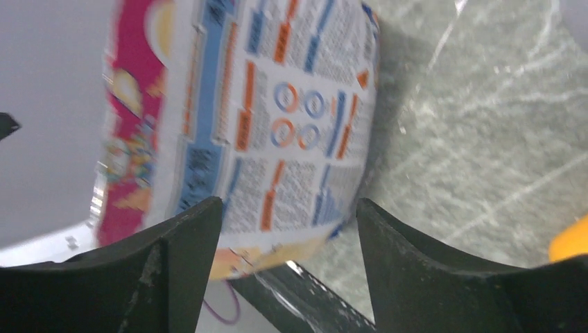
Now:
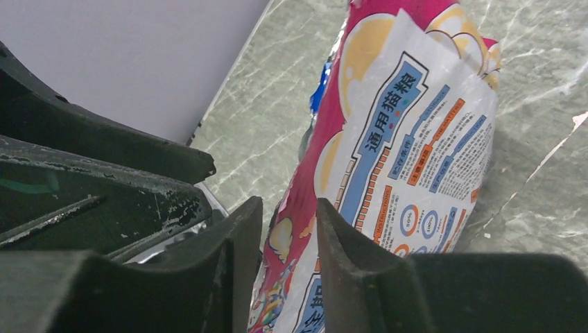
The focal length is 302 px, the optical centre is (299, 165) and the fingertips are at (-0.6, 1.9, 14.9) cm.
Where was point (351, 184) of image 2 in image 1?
[205, 59]
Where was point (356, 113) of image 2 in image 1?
out of view
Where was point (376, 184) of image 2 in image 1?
[234, 59]
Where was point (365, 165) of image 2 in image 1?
[214, 39]
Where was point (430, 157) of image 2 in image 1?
[291, 36]
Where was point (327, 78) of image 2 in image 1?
out of view
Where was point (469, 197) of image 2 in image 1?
[357, 82]
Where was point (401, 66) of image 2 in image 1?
out of view
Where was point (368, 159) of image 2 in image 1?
[216, 34]
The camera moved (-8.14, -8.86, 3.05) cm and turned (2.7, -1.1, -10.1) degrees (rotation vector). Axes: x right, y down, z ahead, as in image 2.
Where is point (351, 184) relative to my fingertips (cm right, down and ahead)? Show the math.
Same point in image 1: (205, 59)
Lens distortion: small
Without the rotation = (205, 59) rotated by (-2.7, 1.1, 10.1) degrees = (231, 61)
Parallax in y = 61 − 184 = -123 px
Pixels from centre = 61 − 165 = -104 px
Depth = (focal length × move down − pixels from centre × move ahead) / parallax = (302 × (-8.86) − (-104) × 3.05) / (-123) = (-2675.72 − (-317.2)) / (-123) = -2358.52 / (-123) = 19.2 cm
Right of the camera = (x − centre x) × depth / focal length = (351 − 299) × 19.2 / 302 = 3.3 cm
Down from the camera = (y − centre y) × depth / focal length = (184 − 165) × 19.2 / 302 = 1.2 cm
From the fingertips = (right, down, depth) − fingertips = (3.3, 1.2, 19.2) − (-0.6, 1.9, 14.9) = (3.9, -0.7, 4.3) cm
Between the fingers? no
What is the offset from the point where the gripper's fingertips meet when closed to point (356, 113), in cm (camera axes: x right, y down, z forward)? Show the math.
Same point in image 1: out of view, so can't triangulate
Depth ≈ 16.7 cm
Right of the camera = (x − centre x) × depth / focal length = (356 − 299) × 16.7 / 302 = 3.2 cm
Down from the camera = (y − centre y) × depth / focal length = (113 − 165) × 16.7 / 302 = -2.9 cm
From the fingertips = (right, down, depth) − fingertips = (3.2, -2.9, 16.7) − (-0.6, 1.9, 14.9) = (3.8, -4.8, 1.8) cm
Between the fingers? no
